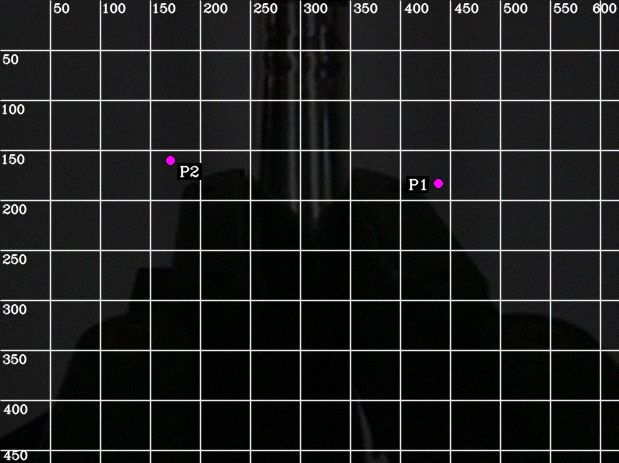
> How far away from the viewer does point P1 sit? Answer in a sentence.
I'd estimate 6.6 inches.
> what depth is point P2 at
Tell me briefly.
Maybe 6.5 inches.
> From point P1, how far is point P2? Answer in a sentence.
It's about 2.4 inches.
